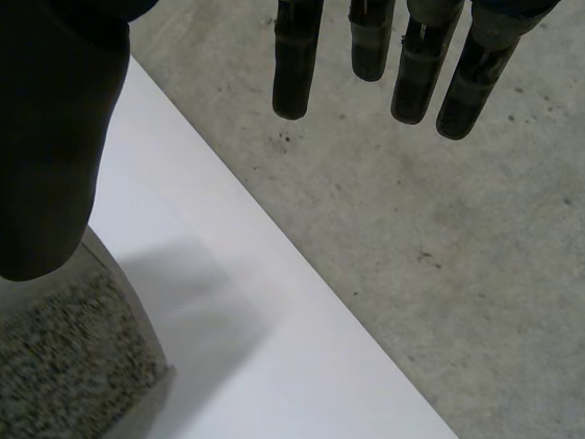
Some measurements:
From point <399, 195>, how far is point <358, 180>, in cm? 4.7 centimetres.
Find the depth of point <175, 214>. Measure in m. 0.357 metres.
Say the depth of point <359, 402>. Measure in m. 0.388 metres.
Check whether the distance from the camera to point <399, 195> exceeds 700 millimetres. Nope.
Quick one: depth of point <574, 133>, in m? 0.398 metres.
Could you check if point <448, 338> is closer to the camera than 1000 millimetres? Yep.
